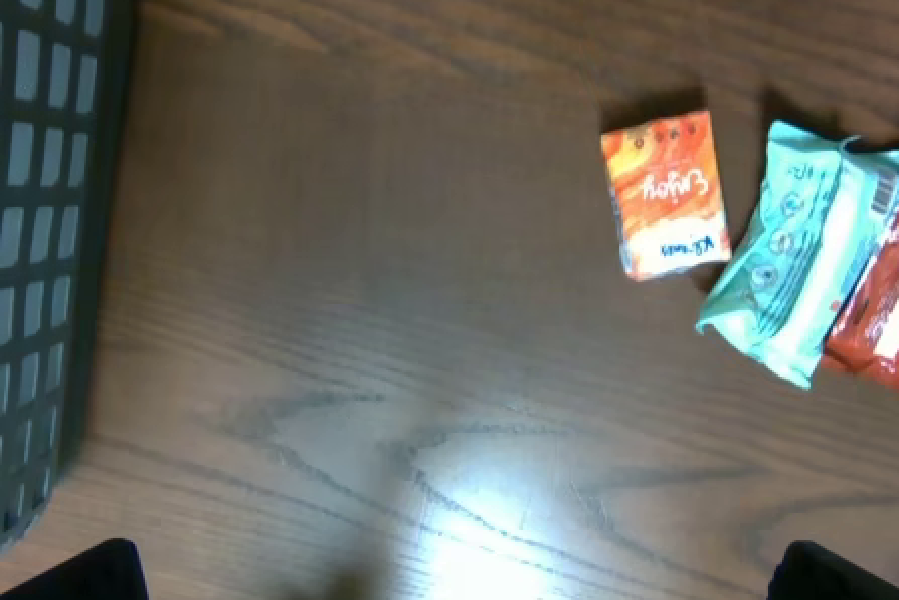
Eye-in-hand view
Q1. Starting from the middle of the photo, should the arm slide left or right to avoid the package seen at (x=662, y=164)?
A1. left

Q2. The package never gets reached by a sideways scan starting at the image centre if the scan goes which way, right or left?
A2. left

